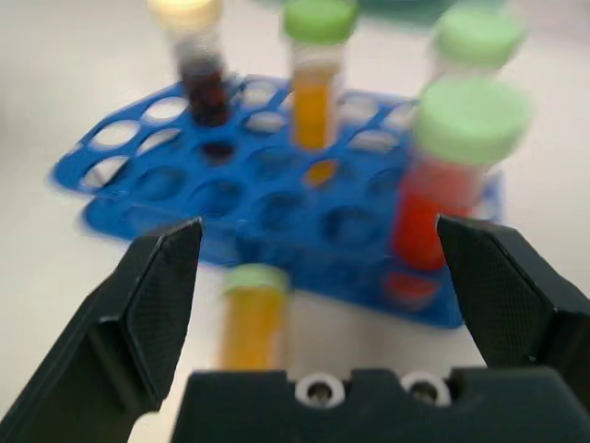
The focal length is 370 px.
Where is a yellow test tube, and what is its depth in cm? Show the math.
Pixel: (253, 346)
Edges: (226, 315), (285, 320)
Size in pixels = sqrt((285 - 226)^2 + (320 - 315)^2) = 59 px
Real size: about 2.7 cm
Depth = focal length * real size / size in pixels = 370 * 2.7 / 59 = 16.9 cm
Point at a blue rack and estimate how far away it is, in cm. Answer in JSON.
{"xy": [236, 174], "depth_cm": 21.5}
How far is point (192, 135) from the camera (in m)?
0.24
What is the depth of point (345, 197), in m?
0.20
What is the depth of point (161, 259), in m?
0.08
